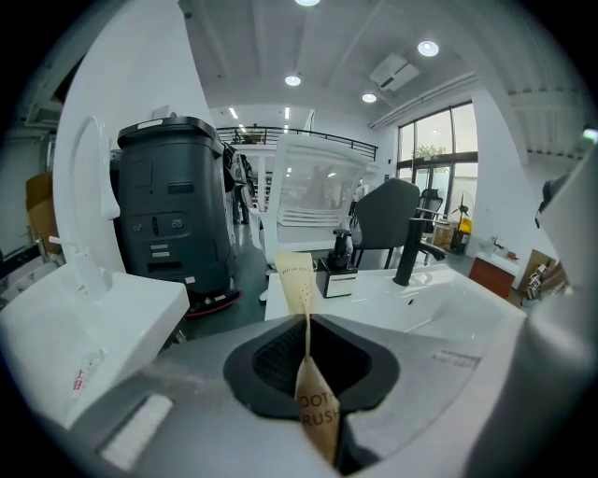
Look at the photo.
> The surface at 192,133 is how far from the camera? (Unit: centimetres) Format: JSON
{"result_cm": 44.3}
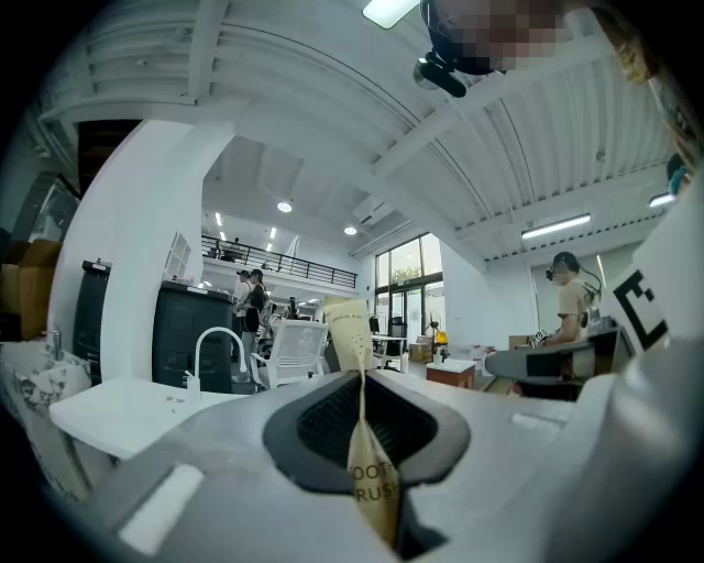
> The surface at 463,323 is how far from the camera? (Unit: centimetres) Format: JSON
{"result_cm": 375.0}
